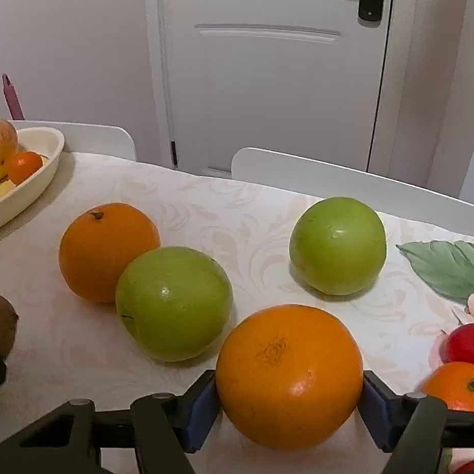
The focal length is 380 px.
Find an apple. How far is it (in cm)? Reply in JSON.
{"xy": [172, 293], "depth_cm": 15.4}
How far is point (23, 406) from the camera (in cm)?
15.2
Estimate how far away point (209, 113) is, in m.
1.213
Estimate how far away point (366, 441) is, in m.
0.155
